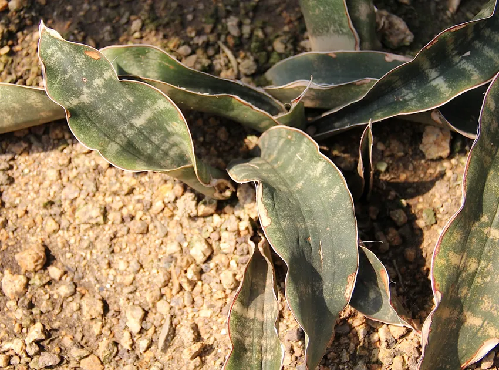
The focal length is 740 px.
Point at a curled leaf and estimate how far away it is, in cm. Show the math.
Position in the image: (376, 292)
Endpoints: (358, 247), (390, 324)
Span in the image = √((390 − 358)² + (324 − 247)²) = 83 px
Physical span ≈ 5.5 cm
Depth = focal length × physical span / span in the image = 740 × 5.5 / 83 = 49.0 cm
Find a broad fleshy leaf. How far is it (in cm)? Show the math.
Position in the image: (201, 87)
Endpoints: (100, 50), (301, 126)
Span in the image = √((301 − 100)² + (126 − 50)²) = 215 px
Physical span ≈ 15.4 cm
Depth = focal length × physical span / span in the image = 740 × 15.4 / 215 = 53.0 cm
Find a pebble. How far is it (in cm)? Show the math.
Position in the image: (165, 335)
Endpoints: (162, 352), (169, 316)
Span in the image = √((169 − 162)² + (352 − 316)²) = 37 px
Physical span ≈ 2.6 cm
Depth = focal length × physical span / span in the image = 740 × 2.6 / 37 = 52.0 cm
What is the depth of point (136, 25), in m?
0.60
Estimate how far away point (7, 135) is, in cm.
57.1
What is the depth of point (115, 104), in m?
0.49
